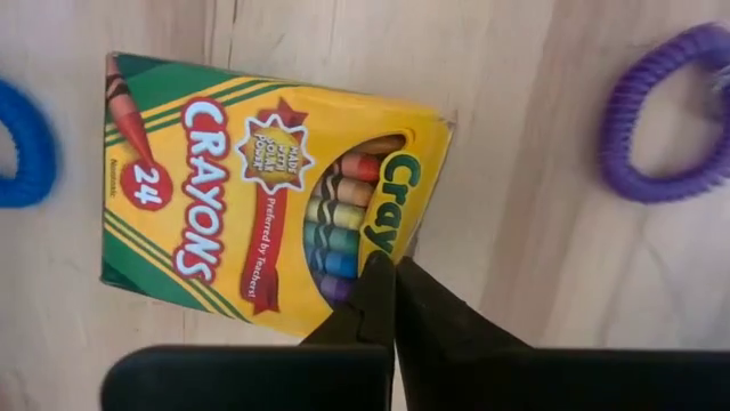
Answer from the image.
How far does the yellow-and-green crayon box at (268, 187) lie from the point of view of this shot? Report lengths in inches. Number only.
4.0
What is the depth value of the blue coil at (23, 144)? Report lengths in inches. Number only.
5.0
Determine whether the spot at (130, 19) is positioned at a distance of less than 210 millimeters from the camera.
yes
